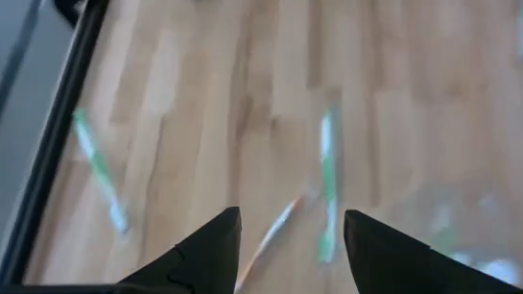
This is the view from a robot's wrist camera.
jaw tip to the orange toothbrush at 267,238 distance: 0.244 m
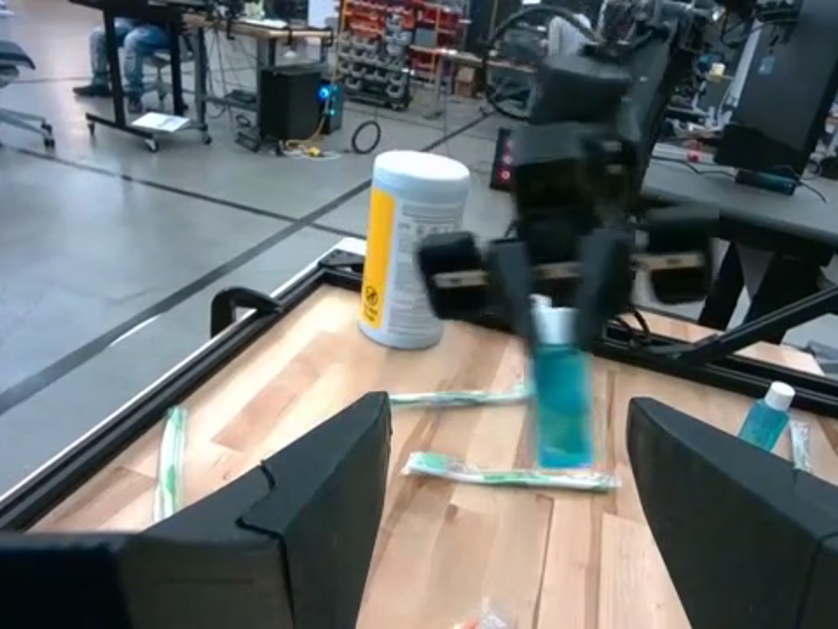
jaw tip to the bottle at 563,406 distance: 0.212 m
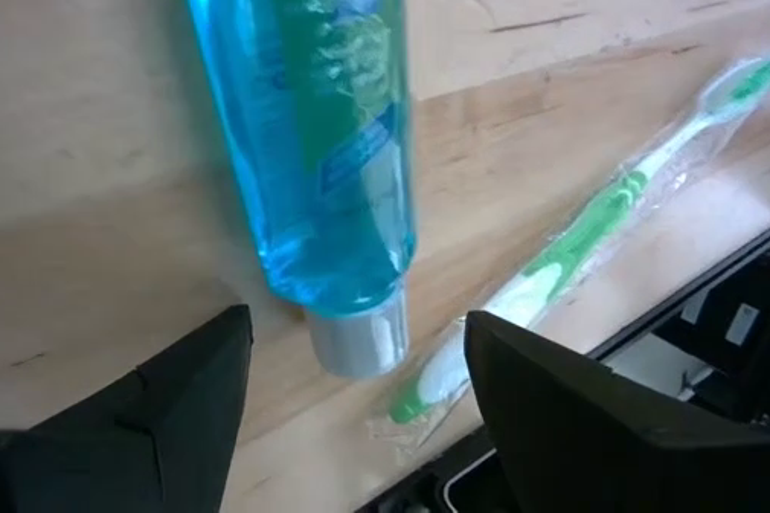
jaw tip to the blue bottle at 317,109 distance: 0.053 m
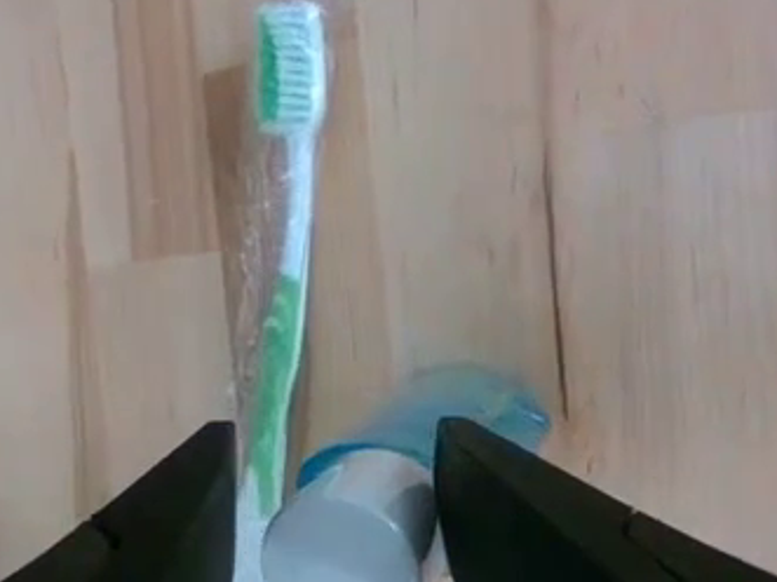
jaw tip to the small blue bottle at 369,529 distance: 0.011 m
